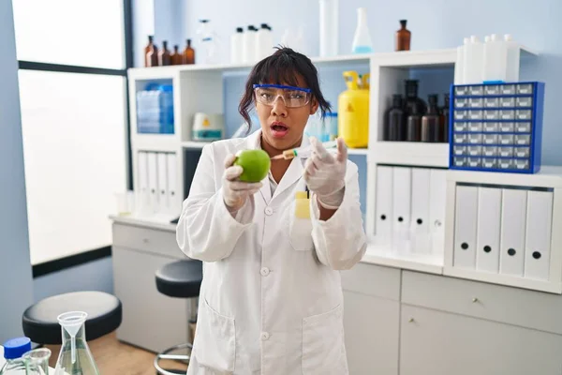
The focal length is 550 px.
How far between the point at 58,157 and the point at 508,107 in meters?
2.47

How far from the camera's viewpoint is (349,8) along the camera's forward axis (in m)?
2.79

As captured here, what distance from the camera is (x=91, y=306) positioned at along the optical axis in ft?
7.43

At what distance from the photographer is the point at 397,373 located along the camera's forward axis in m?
2.26

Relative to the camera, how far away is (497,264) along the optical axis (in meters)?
2.04

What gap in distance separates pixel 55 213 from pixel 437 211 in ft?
7.25

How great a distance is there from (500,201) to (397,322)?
0.64 meters

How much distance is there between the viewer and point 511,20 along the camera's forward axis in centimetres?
236

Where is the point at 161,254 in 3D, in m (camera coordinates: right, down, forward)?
(-0.65, 0.37, 2.98)

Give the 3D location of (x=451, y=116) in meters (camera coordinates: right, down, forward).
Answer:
(0.65, -0.27, 2.09)

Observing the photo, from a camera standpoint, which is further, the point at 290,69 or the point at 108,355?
the point at 108,355

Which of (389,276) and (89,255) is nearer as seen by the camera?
(389,276)

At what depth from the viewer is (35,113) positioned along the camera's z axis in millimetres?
3086

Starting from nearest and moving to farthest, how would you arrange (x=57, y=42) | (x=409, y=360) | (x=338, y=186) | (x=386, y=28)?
(x=338, y=186) < (x=409, y=360) < (x=386, y=28) < (x=57, y=42)

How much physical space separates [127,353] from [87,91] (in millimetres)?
1595

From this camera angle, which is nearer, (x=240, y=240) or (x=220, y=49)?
(x=240, y=240)

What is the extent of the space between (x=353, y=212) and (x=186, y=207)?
1.39 ft

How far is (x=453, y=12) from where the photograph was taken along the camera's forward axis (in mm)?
2502

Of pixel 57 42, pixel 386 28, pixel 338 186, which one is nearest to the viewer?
pixel 338 186

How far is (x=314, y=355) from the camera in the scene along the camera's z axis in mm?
1382

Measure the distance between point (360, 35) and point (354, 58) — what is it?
0.57ft

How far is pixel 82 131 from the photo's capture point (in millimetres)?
3361

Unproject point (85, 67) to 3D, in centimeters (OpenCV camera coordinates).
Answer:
(-119, -73, 334)
